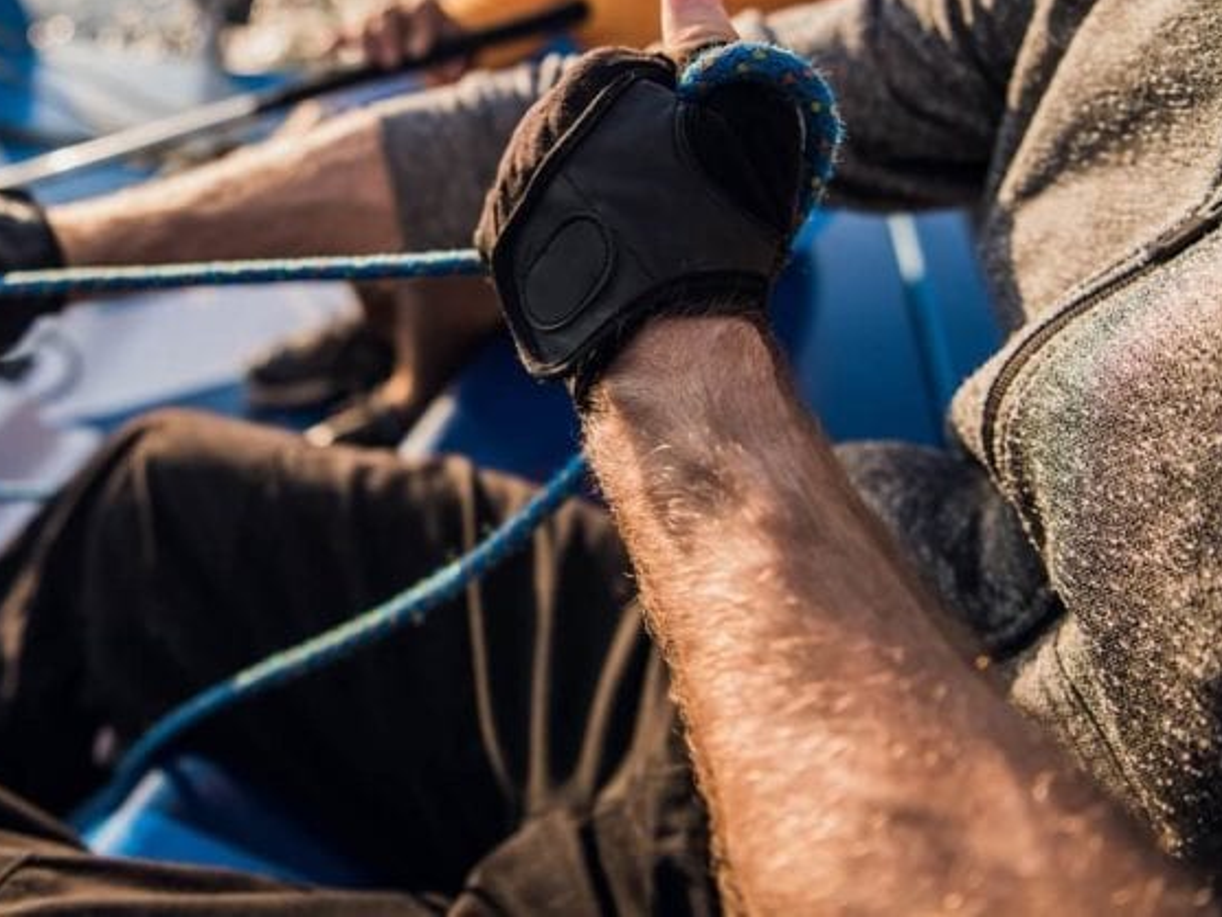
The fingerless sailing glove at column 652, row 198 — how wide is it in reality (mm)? 91 mm
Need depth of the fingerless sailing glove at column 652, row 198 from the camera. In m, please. 0.528 m
